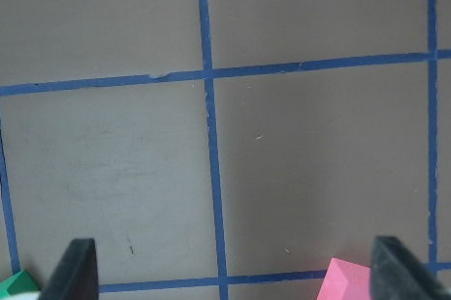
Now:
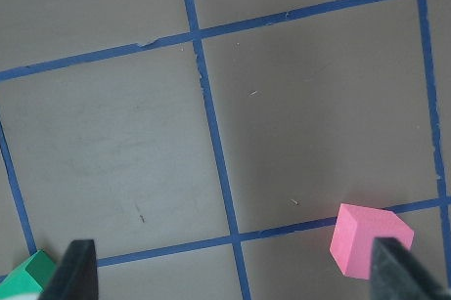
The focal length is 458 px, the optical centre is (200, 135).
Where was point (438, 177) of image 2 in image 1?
[430, 242]
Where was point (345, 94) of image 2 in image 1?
[349, 149]
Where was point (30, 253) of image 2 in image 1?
[13, 272]
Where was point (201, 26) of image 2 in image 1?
[214, 66]
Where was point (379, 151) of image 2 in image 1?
[375, 210]
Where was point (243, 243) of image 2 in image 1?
[230, 286]
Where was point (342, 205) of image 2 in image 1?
[333, 260]
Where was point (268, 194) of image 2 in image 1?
[261, 240]
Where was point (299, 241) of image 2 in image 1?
[287, 291]
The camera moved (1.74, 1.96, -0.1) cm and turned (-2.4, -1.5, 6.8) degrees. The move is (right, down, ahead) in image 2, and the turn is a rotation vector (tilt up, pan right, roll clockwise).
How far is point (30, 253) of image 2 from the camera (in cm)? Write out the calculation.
In image 1: (13, 272)
Lens distortion: small
Without the rotation = (13, 272) rotated by (2.4, 1.5, -6.8) degrees = (45, 270)
Disparity in y = 270 - 253 = 17 px
Pixels from centre = 270 - 135 = 135 px
Depth = (focal length · move down - pixels from centre · move ahead) / disparity = (458 · 1.96 - 135 · (-0.1)) / 17 = (897.68 - (-13.5)) / 17 = 911.18 / 17 = 53.6 cm
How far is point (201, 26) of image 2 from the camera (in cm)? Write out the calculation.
In image 1: (214, 66)
Lens distortion: small
Without the rotation = (214, 66) rotated by (2.4, 1.5, -6.8) degrees = (217, 44)
Disparity in y = 44 - 26 = 18 px
Pixels from centre = 44 - 135 = -91 px
Depth = (focal length · move down - pixels from centre · move ahead) / disparity = (458 · 1.96 - (-91) · (-0.1)) / 18 = (897.68 - 9.1) / 18 = 888.58 / 18 = 49.4 cm
